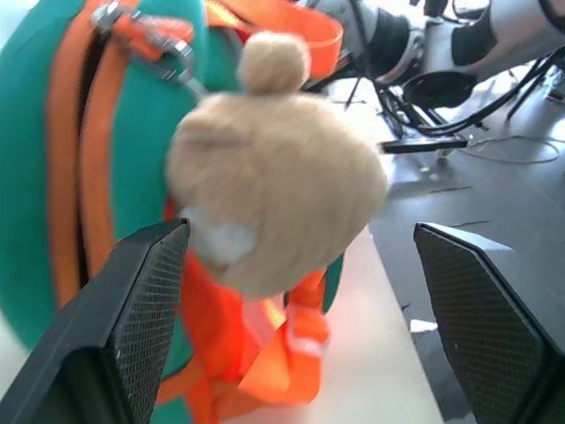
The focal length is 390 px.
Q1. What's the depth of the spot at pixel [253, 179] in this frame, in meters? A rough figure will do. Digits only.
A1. 0.11

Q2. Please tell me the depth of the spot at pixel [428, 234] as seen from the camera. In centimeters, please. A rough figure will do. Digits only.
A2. 11

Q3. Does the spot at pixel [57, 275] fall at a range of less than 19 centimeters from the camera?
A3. Yes.

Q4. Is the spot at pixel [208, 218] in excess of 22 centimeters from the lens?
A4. No.

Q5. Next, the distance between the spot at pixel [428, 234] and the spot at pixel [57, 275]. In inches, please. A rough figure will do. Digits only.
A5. 5

